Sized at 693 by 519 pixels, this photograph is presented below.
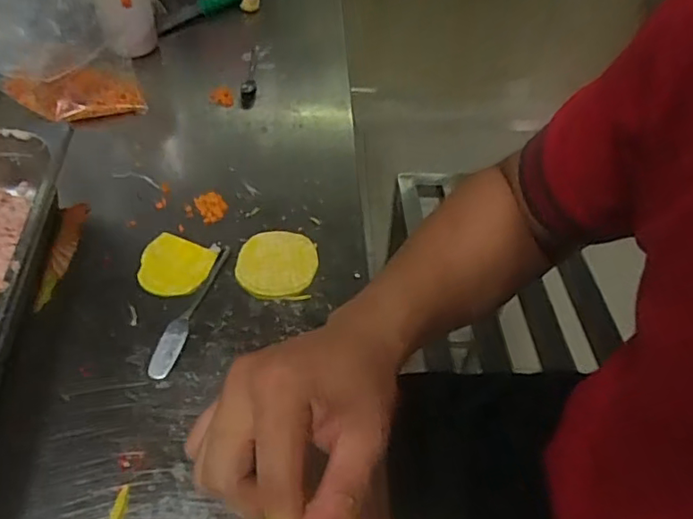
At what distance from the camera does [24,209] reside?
0.490 metres

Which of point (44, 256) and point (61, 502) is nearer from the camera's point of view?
point (61, 502)

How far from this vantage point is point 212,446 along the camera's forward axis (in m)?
0.259

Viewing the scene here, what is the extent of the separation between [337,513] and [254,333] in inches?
9.45

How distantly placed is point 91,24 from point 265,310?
48.9 centimetres

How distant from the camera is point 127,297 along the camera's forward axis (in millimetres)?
475

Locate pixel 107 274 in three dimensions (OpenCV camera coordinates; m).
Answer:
(-0.215, 0.014, 0.496)

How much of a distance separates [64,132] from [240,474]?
397mm

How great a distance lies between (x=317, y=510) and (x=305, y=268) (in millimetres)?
284

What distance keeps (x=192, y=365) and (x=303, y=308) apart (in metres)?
0.102

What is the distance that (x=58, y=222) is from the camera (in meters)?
0.506

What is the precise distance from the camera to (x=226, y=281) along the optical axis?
491 mm

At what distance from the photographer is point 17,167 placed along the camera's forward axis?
0.536 metres

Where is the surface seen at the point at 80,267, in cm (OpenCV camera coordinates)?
(-24.0, 0.7, 49.5)

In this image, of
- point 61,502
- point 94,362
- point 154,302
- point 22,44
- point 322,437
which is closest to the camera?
point 322,437

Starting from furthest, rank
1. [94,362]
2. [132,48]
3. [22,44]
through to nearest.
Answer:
[132,48] → [22,44] → [94,362]

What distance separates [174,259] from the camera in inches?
19.74

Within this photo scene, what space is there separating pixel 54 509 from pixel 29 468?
3.5cm

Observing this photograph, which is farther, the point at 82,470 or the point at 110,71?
the point at 110,71

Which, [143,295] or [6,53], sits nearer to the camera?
[143,295]

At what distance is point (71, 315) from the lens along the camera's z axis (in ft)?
1.513

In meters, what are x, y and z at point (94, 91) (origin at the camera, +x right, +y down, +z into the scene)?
(-0.308, -0.204, 0.660)

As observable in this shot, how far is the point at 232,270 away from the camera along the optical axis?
0.501 metres
